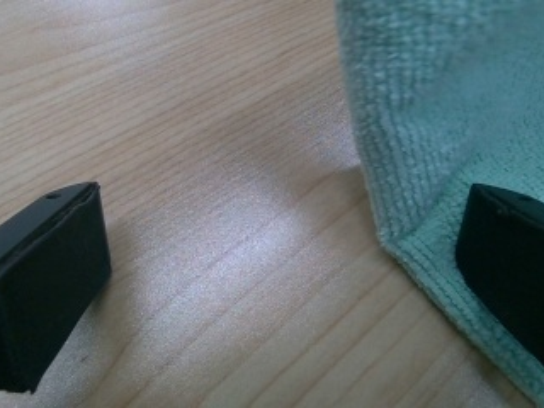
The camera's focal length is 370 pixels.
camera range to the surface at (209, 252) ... 3.9 in
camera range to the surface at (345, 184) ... 4.3 in
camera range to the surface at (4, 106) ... 4.4 in
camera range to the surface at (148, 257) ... 3.8 in
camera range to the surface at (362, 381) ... 3.4 in
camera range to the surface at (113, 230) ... 3.9 in
